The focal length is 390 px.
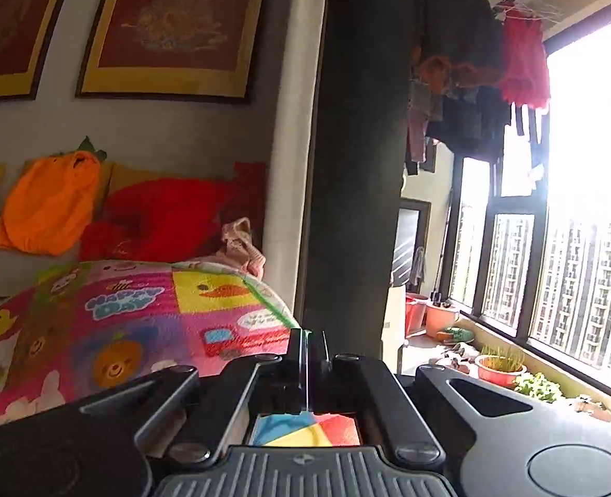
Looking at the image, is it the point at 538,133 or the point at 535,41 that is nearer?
the point at 535,41

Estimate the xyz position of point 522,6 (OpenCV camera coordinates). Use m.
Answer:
(1.214, -1.350, 1.614)

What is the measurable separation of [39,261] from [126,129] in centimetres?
57.2

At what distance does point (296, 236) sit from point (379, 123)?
428mm

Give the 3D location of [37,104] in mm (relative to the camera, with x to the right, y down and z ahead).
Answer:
(-1085, -581, 1224)

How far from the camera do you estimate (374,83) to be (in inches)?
41.04

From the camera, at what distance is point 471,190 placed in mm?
3263

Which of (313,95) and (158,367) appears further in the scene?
(313,95)

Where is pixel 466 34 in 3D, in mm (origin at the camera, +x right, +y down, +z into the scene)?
(774, -1025, 1552)

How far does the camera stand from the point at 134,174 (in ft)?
4.028

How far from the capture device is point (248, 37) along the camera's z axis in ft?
4.193

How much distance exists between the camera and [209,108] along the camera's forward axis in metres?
1.297

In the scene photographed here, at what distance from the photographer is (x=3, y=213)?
1.013 m

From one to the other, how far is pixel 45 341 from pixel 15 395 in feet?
0.375

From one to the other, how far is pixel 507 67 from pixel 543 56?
1.068ft

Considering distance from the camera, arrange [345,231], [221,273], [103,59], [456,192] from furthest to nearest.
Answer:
[456,192]
[103,59]
[345,231]
[221,273]

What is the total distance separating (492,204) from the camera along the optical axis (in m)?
2.909

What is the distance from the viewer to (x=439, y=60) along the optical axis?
159.4cm

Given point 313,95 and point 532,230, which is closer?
point 313,95

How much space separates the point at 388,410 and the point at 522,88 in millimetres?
2094

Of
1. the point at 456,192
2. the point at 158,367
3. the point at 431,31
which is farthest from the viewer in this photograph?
the point at 456,192

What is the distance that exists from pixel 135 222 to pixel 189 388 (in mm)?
1028

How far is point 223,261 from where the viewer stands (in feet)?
2.804
